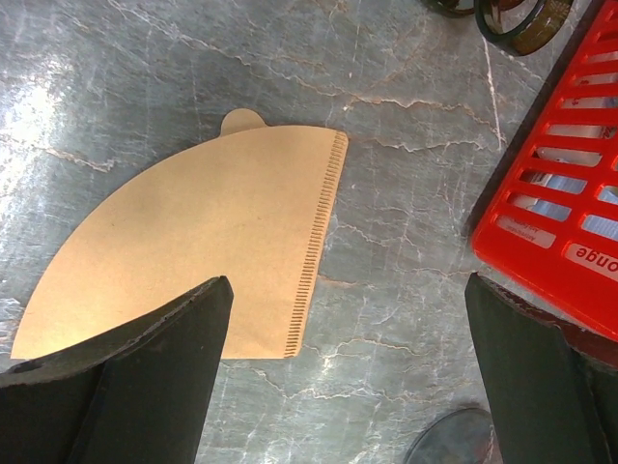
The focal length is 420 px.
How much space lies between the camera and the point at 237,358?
0.203 m

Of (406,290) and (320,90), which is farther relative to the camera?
(406,290)

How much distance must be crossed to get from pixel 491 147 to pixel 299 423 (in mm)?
189

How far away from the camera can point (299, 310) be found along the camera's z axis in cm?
21.1

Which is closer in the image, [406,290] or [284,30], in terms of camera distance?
[284,30]

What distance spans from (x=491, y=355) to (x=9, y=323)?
0.564 feet

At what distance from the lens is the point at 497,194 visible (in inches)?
8.77

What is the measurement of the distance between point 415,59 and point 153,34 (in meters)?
0.115

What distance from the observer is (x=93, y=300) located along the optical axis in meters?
0.174

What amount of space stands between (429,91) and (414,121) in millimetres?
16

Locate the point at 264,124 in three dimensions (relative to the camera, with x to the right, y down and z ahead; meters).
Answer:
(-0.018, -0.046, 0.180)

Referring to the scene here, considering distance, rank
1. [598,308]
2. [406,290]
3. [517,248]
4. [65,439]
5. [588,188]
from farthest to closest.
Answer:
1. [406,290]
2. [517,248]
3. [588,188]
4. [598,308]
5. [65,439]

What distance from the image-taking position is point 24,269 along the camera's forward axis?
164 mm

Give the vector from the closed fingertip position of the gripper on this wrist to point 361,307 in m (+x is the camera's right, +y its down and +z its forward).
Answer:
(0.015, 0.022, 0.077)

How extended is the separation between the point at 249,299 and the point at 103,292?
0.059 m

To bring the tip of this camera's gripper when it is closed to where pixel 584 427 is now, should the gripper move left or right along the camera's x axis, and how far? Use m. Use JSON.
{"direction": "right", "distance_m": 0.035}

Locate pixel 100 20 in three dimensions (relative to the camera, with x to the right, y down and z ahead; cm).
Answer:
(-7.1, -7.3, 15.1)

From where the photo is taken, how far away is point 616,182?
16.1cm

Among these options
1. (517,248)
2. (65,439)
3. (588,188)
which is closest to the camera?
(65,439)

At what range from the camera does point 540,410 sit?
0.087 meters

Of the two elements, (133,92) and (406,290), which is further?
(406,290)

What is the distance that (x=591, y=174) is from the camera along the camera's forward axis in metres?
0.173

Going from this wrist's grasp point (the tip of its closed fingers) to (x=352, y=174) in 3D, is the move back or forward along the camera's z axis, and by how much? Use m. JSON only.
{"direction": "forward", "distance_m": 0.053}

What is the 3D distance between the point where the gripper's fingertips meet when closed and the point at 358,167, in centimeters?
7.4

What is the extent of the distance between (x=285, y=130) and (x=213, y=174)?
1.40 inches

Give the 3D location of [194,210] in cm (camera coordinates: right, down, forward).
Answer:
(-4.7, -0.9, 17.9)

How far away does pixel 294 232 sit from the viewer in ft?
0.650
